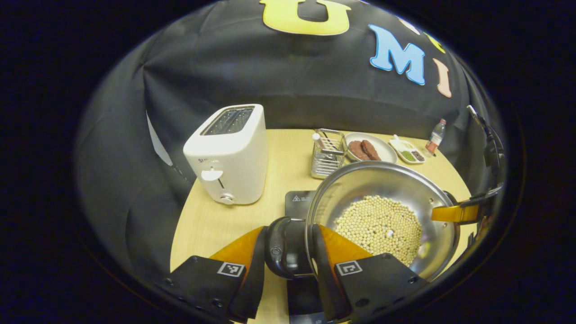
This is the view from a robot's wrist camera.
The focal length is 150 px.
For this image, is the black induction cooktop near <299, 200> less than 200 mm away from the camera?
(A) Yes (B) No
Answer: (B)
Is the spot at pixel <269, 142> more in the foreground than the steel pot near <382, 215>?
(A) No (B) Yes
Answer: (A)
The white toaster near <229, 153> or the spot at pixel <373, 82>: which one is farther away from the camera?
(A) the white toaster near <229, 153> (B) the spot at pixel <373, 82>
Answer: (B)
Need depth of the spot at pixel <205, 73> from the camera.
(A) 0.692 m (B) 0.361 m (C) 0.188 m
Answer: (B)
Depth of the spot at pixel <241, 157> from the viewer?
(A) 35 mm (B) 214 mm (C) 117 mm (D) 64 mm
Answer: (B)
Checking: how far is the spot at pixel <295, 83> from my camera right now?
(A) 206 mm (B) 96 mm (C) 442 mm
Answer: (C)
